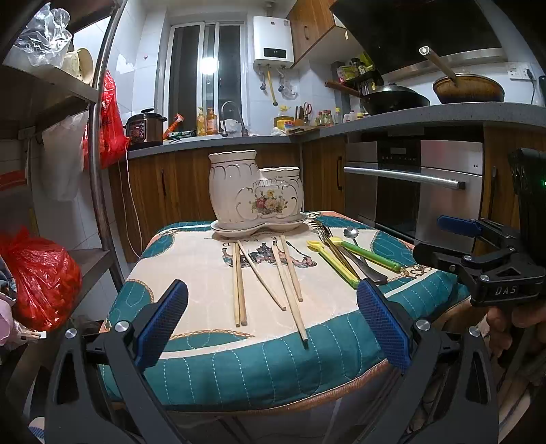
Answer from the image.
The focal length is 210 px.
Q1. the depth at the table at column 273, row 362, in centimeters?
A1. It's roughly 13 centimeters from the lens.

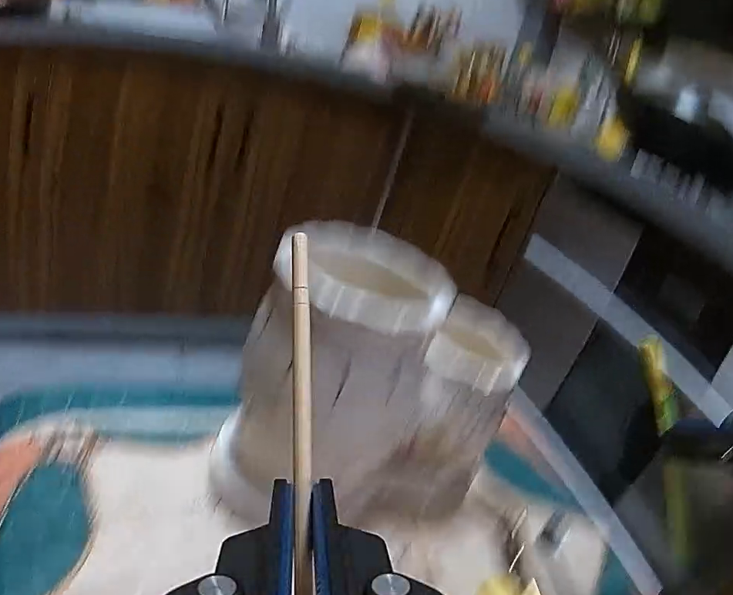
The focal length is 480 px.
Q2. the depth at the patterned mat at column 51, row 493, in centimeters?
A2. It's roughly 21 centimeters from the lens.

